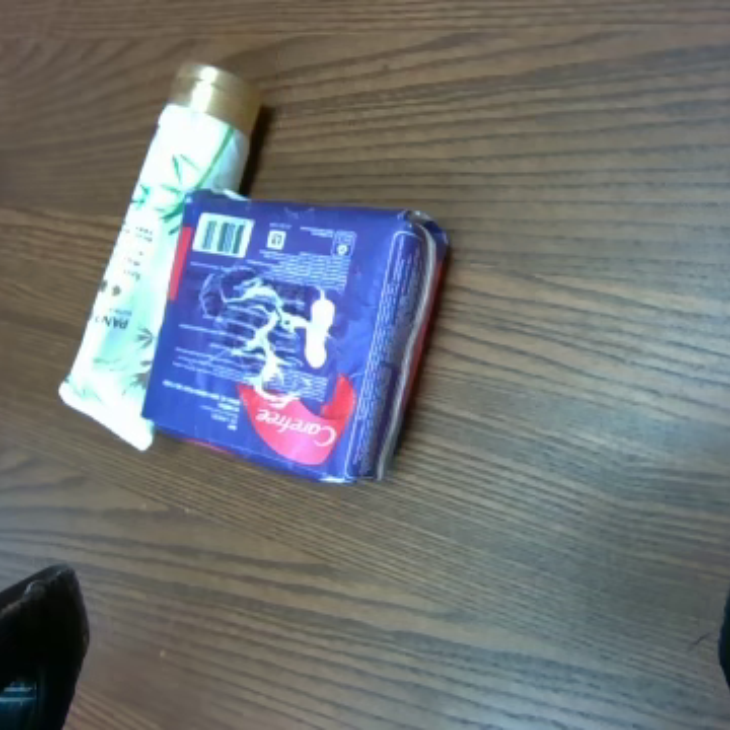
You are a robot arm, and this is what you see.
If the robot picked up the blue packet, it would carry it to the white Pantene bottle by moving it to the left in the frame.
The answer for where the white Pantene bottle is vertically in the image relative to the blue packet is up.
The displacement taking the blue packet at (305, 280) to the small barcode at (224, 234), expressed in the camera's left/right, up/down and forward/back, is 0.041 metres left, 0.025 metres up and 0.020 metres forward.
